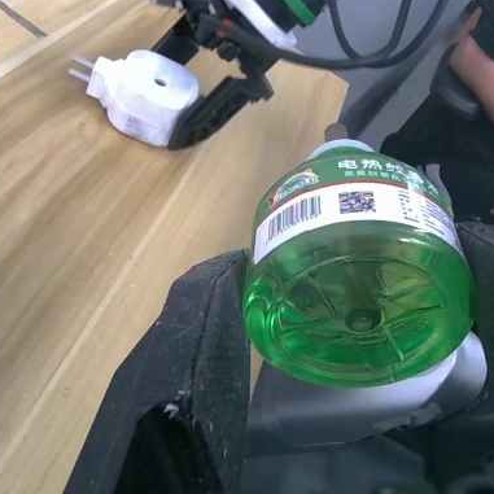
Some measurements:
the small translucent green bottle measured width: 39 mm
